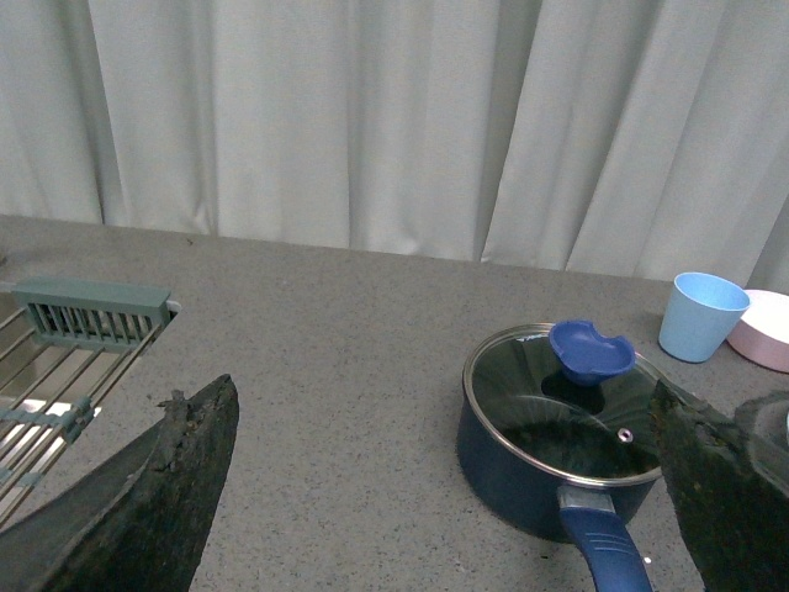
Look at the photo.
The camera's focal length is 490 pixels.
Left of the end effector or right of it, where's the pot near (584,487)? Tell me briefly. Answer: right
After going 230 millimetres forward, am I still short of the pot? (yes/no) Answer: no
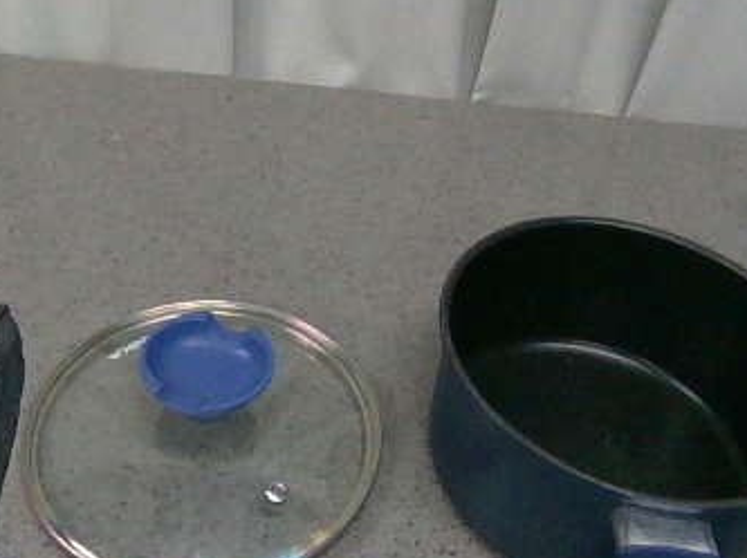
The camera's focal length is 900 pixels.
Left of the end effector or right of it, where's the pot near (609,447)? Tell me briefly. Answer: right
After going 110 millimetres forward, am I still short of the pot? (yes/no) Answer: yes
